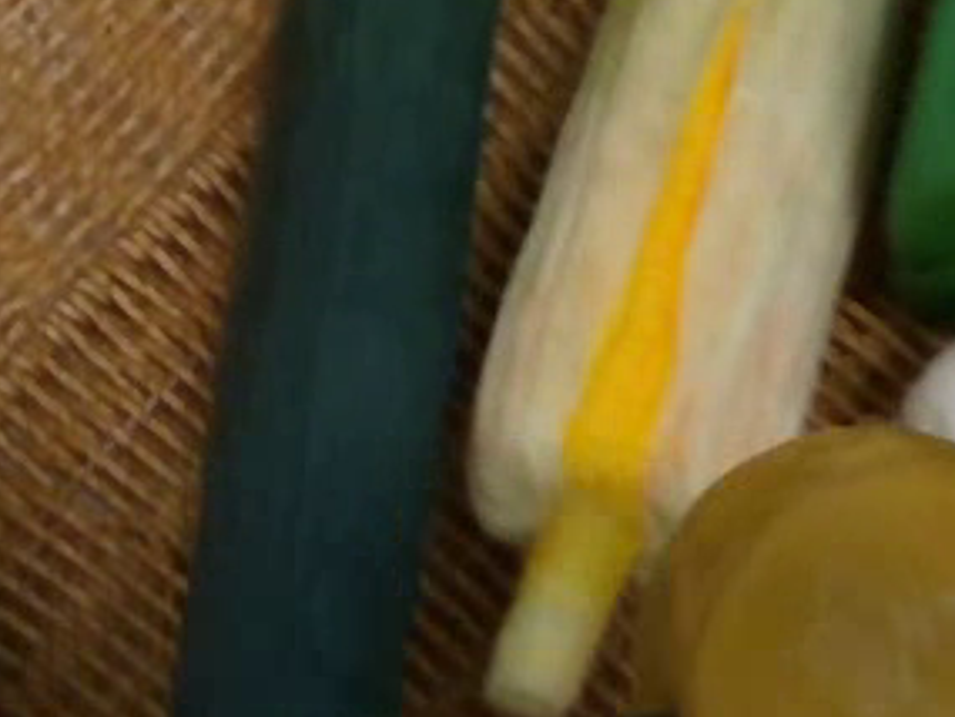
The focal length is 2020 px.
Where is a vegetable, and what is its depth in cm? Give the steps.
Pixel: (671, 296)
Opposite edges: (544, 197), (840, 285)
Size in pixels = √((840 − 544)² + (285 − 197)²) = 309 px
Real size ≈ 5.0 cm
Depth = focal length × real size ÷ size in pixels = 2020 × 5.0 ÷ 309 = 32.7 cm
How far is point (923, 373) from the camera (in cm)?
32.7
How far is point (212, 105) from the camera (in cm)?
37.6
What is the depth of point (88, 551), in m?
0.367
